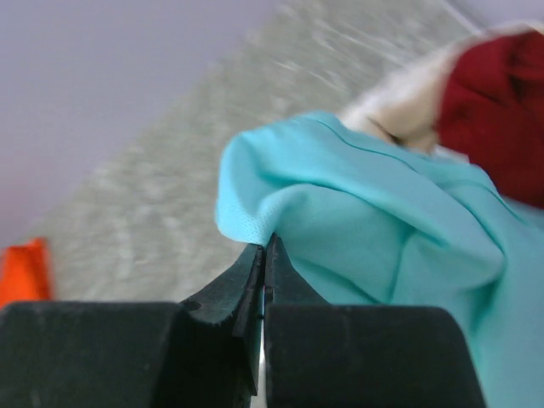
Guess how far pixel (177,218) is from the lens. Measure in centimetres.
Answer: around 56.8 cm
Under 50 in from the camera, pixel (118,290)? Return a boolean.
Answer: true
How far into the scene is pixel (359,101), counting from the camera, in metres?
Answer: around 0.455 m
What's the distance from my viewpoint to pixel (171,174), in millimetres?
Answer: around 608 mm
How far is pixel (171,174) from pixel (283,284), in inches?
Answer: around 22.0 in
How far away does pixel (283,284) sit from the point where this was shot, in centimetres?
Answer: around 9.0 cm
